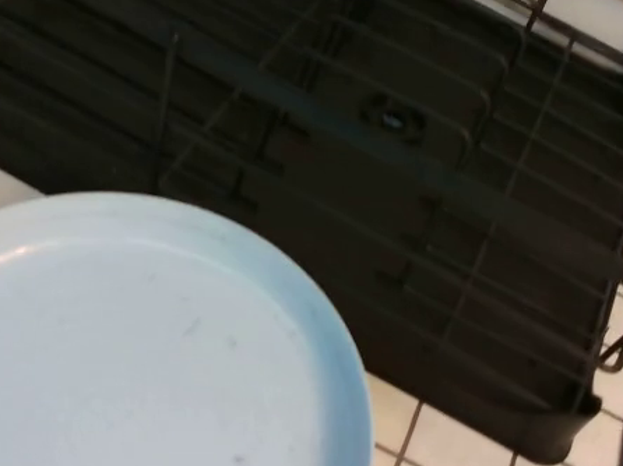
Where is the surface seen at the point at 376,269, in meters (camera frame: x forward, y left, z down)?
(0.401, -0.031, 0.018)

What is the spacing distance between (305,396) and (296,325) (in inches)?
1.17

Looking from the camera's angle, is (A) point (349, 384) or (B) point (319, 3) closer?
(A) point (349, 384)

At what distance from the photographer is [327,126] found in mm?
301

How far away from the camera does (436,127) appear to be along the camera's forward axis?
1.540 ft

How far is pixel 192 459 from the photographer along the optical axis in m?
0.317

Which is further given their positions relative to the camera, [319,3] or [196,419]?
[319,3]

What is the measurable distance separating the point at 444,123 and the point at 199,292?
0.191m

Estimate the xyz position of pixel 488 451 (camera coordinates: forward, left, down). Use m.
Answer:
(0.360, -0.076, 0.094)

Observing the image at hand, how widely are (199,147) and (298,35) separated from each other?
10.9 cm

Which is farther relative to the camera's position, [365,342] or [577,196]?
[577,196]

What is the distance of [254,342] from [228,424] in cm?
3.6

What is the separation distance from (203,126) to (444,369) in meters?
0.171

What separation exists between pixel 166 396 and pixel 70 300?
0.055m

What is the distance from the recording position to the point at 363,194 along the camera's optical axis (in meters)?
0.425

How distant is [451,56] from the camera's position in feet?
1.666

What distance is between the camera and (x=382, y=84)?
0.478 m

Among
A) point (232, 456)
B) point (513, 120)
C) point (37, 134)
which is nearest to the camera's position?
point (232, 456)

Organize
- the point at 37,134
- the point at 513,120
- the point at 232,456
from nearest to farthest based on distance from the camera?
the point at 232,456
the point at 37,134
the point at 513,120

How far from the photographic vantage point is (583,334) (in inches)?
16.04

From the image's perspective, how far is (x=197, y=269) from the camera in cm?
35.4

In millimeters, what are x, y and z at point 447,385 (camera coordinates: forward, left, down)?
(365, -59, 67)

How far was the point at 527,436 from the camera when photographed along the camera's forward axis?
36.2 cm
